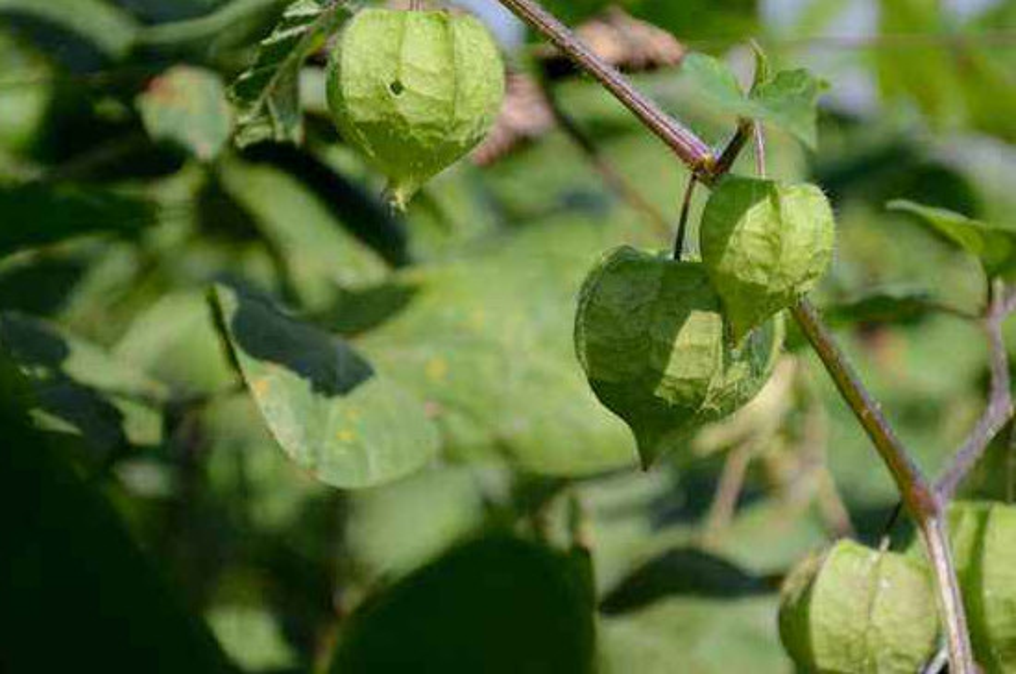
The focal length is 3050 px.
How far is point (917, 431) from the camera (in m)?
0.80
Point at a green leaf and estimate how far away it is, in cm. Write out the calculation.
Position in the image: (501, 351)
Edges: (442, 263), (586, 473)
Size in the image = √((586 - 442)² + (473 - 263)²) = 255 px
Physical size ≈ 4.8 cm
Distance = focal length · physical size / size in the image = 3050 · 4.8 / 255 = 57.4 cm
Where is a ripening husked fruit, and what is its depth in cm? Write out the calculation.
Position in the image: (665, 348)
Edges: (593, 268), (726, 414)
Size in the image = √((726 - 593)² + (414 - 268)²) = 197 px
Physical size ≈ 2.8 cm
Distance = focal length · physical size / size in the image = 3050 · 2.8 / 197 = 43.4 cm
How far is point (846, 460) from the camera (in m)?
0.76
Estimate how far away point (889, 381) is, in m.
0.81
